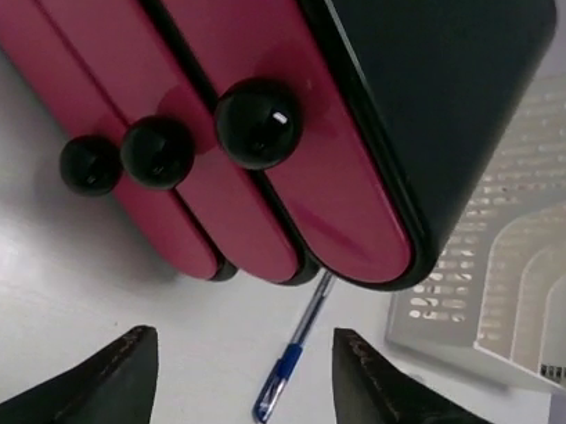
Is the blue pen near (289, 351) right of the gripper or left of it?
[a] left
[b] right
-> [b] right
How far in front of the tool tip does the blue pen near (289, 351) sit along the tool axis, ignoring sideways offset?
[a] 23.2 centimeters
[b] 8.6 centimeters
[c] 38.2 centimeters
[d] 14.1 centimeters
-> [d] 14.1 centimeters
